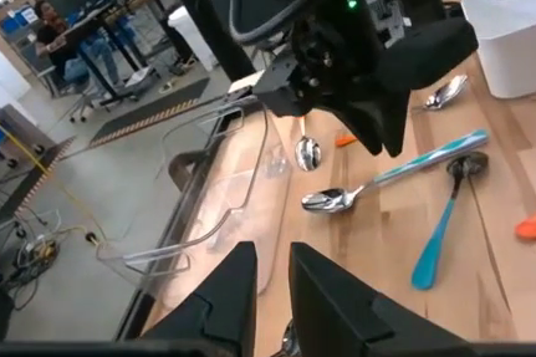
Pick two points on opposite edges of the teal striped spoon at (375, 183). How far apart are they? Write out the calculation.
True span ≈ 19.6 cm
Edge pixels: (307, 210), (486, 140)
Span in pixels = sqrt((486 - 307)^2 + (210 - 140)^2) = 192 px
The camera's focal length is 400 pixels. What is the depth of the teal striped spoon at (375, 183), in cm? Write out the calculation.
Distance = focal length * true span / span in pixels = 400 * 19.6 / 192 = 40.8 cm
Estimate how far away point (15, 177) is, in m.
4.422
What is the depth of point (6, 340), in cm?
228.4
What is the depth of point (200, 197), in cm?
61.5
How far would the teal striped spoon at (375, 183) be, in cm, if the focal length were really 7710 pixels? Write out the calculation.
Distance = focal length * true span / span in pixels = 7710 * 19.6 / 192 = 787.1 cm
